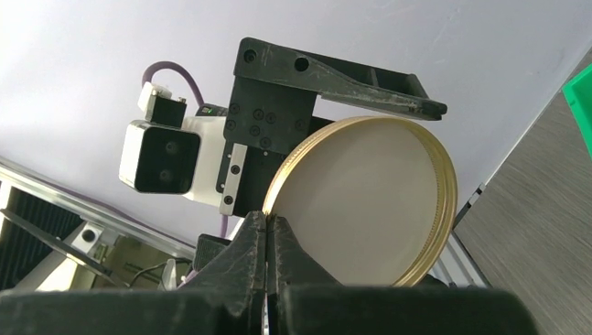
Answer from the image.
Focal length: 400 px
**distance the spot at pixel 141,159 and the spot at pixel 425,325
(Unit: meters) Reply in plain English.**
Just about 0.224 m.

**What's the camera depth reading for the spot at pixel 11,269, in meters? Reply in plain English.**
It's roughly 3.444 m from the lens.

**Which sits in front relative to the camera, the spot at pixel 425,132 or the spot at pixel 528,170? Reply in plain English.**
It looks like the spot at pixel 425,132 is nearer.

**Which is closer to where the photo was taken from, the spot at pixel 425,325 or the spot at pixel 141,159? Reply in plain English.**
The spot at pixel 425,325 is closest.

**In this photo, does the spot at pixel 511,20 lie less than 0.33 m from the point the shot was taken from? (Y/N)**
N

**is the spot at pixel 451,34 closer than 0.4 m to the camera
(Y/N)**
N

